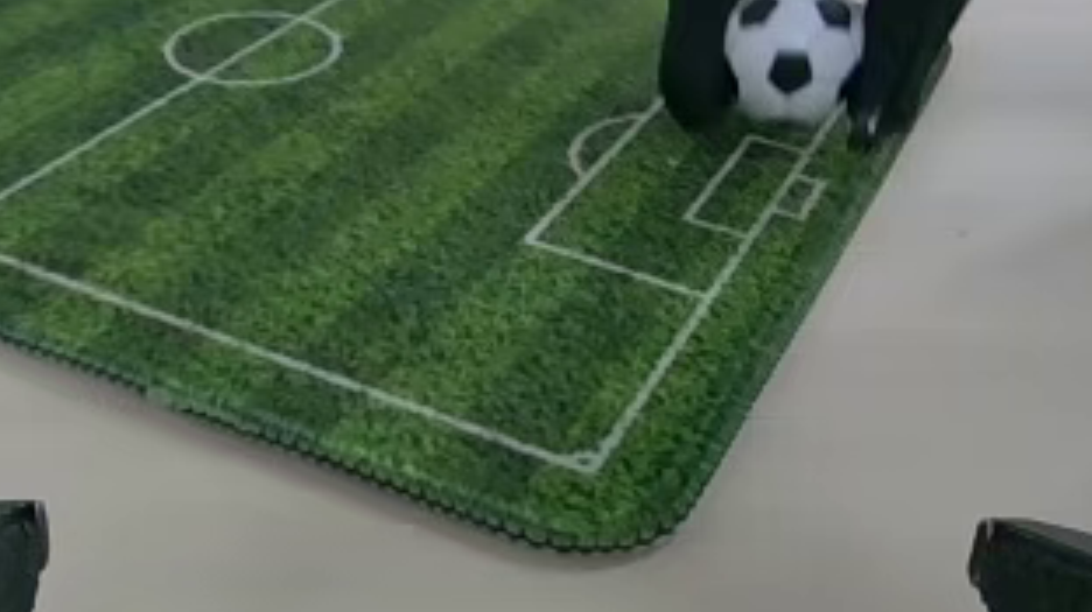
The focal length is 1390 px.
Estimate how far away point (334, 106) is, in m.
0.244
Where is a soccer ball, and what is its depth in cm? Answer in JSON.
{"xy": [799, 33], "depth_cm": 23.4}
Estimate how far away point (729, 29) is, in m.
0.240
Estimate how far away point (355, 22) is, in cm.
27.5
